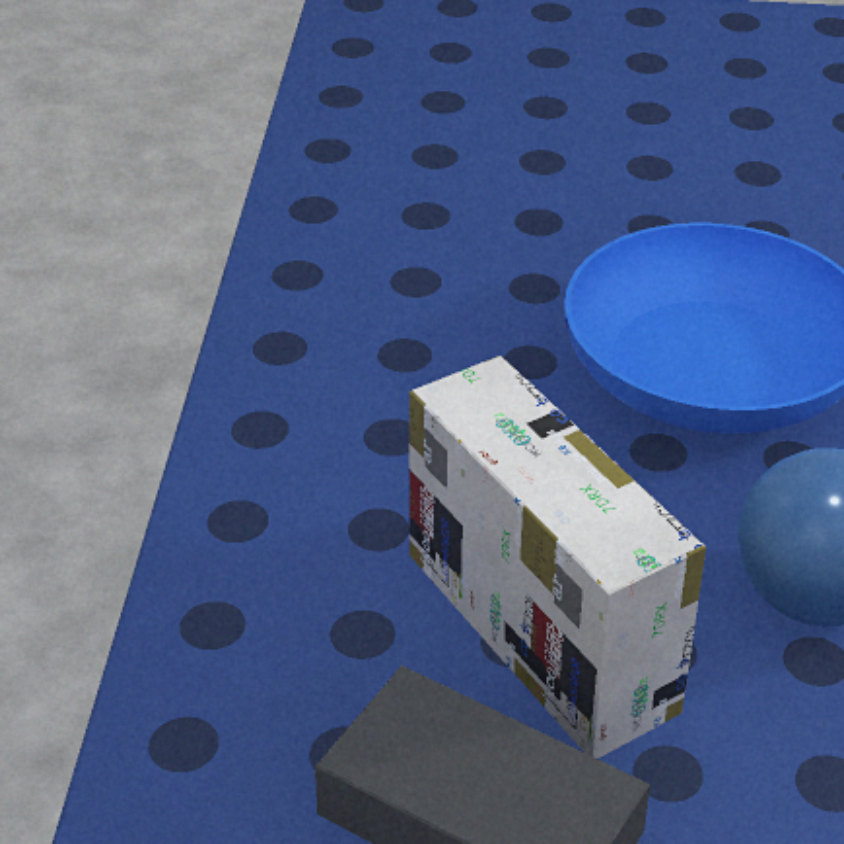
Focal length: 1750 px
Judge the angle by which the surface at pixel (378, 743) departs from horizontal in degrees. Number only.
0

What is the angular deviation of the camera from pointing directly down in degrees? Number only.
50

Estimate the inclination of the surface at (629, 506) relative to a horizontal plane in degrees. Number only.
0

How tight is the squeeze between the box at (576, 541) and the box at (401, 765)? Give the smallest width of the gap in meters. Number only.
0.017

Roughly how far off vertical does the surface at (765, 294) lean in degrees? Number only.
53

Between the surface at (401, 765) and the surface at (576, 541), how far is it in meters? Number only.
0.093

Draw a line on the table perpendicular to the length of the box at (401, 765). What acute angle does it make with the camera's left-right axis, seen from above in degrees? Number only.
58

